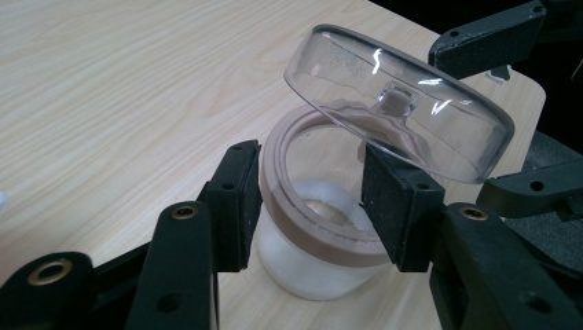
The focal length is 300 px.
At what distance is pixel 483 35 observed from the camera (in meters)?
0.115

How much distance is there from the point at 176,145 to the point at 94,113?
76mm

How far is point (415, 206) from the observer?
0.076 m

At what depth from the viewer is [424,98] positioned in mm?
84

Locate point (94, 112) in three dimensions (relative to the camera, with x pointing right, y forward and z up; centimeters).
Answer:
(-16.3, 24.5, 4.4)

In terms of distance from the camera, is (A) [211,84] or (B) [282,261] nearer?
(B) [282,261]

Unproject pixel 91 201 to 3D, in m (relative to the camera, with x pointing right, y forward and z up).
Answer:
(-0.136, 0.202, -0.025)

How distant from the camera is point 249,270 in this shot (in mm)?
190

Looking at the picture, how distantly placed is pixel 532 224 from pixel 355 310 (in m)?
1.110

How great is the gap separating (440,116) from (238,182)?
6.7 centimetres

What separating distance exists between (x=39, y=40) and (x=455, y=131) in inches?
14.48

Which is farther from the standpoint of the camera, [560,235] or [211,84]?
[560,235]

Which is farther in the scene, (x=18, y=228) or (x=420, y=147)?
(x=18, y=228)

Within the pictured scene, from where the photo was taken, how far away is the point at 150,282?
54 millimetres

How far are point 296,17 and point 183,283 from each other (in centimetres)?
37.3

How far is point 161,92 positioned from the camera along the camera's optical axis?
0.872 ft

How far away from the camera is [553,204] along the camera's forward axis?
0.090m

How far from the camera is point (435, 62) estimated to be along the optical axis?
12.3cm

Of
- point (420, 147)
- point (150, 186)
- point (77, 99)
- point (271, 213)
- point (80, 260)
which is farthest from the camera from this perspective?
point (77, 99)

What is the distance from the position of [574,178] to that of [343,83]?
0.073 m

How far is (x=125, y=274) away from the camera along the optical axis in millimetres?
67

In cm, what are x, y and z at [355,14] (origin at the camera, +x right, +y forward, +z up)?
(8.3, 38.5, 19.6)

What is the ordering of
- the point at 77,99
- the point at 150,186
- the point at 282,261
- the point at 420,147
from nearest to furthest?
the point at 420,147 → the point at 282,261 → the point at 150,186 → the point at 77,99
